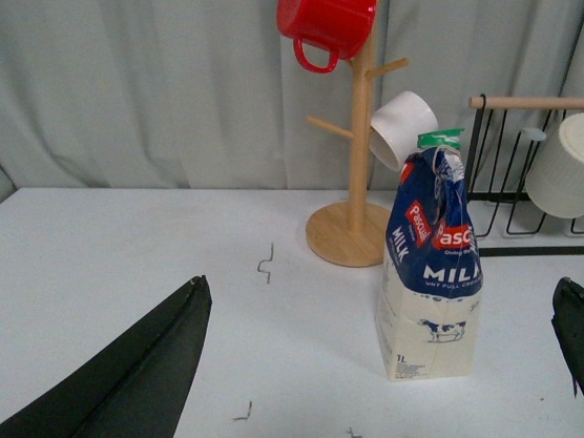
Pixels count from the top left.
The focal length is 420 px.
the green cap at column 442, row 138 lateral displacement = Right: 7 cm.
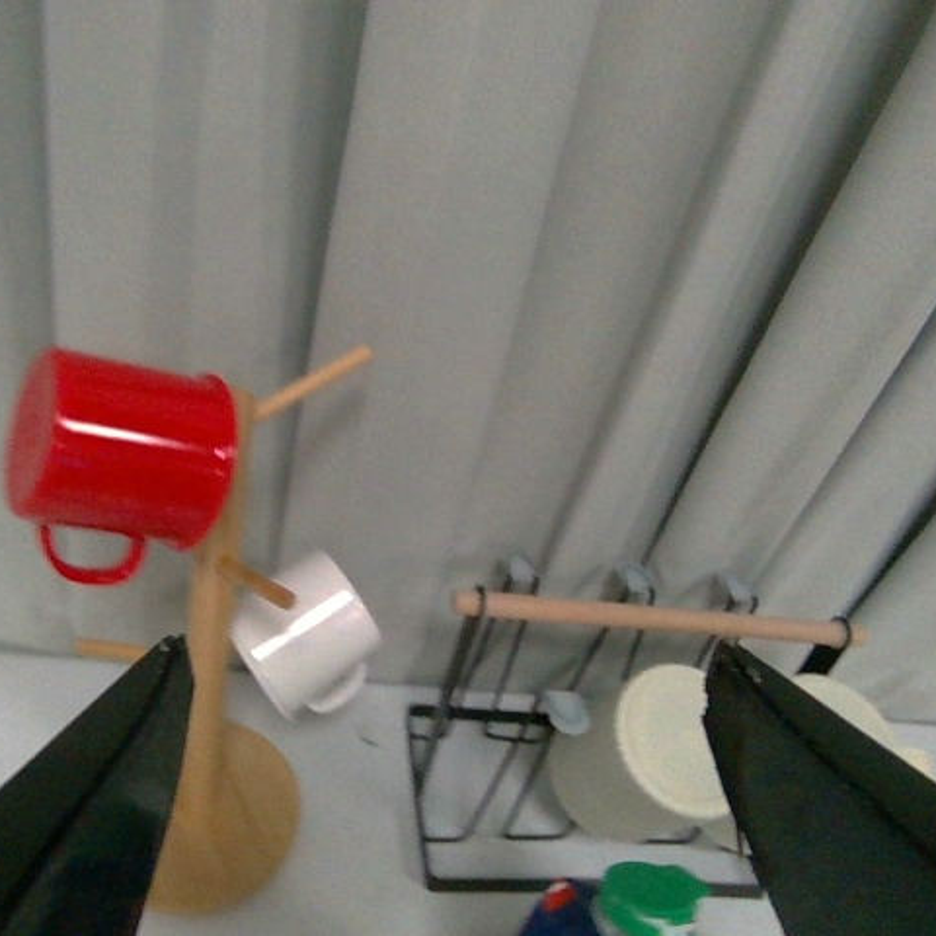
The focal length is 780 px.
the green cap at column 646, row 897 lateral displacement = Right: 9 cm.
